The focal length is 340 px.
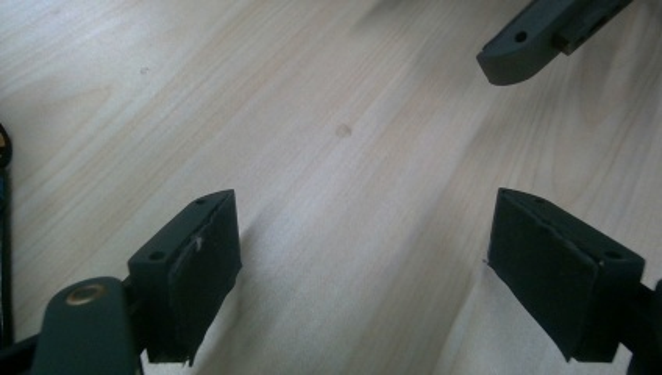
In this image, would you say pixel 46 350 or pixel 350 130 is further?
pixel 350 130

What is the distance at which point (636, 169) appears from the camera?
133 millimetres

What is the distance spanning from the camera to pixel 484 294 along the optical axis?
0.108m

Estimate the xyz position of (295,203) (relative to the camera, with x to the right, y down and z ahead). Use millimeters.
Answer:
(-12, 6, 118)

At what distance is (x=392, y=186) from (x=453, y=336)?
0.052m

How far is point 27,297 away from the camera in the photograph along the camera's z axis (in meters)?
0.100

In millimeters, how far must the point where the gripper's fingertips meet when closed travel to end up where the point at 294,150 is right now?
34

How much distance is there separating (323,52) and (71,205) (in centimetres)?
11.3

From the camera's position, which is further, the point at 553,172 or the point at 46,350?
the point at 553,172

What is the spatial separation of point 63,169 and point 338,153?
0.098 meters

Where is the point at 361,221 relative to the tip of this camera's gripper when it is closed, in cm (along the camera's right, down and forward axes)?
(0.1, 0.4, 0.3)

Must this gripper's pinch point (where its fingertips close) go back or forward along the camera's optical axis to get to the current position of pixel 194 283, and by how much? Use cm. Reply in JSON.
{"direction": "back", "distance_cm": 4.3}

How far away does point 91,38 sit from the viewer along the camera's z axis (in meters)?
0.146

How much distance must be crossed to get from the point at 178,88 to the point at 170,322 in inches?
4.07

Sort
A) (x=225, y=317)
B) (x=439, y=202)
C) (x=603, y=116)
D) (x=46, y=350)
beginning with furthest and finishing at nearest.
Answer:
(x=603, y=116)
(x=439, y=202)
(x=225, y=317)
(x=46, y=350)

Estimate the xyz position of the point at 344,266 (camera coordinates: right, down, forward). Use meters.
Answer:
(0.004, 0.025, 0.109)

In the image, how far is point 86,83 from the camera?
135 millimetres

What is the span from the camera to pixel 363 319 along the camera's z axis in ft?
0.337

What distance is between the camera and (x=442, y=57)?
153 millimetres

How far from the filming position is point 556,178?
129 mm

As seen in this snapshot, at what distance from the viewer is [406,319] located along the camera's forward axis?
0.339ft

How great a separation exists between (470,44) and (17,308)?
196 millimetres

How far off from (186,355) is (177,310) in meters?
0.010

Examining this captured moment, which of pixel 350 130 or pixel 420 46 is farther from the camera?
pixel 420 46

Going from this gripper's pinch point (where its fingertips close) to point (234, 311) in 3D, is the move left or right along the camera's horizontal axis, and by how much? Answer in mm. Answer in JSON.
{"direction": "left", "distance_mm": 39}

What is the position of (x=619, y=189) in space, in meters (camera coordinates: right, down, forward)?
(0.110, 0.001, 0.129)

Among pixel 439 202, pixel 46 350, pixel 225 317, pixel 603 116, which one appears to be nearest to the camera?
pixel 46 350
